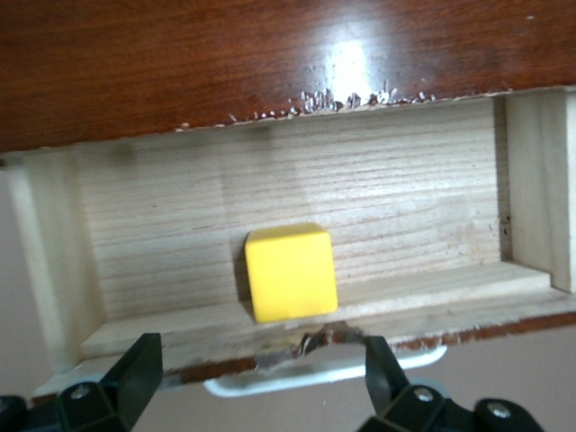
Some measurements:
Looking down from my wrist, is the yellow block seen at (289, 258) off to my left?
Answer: Nope
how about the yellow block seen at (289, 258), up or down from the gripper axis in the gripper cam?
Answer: Up
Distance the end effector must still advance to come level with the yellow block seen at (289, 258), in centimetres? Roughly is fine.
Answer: 5 centimetres
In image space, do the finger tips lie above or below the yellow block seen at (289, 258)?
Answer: Below
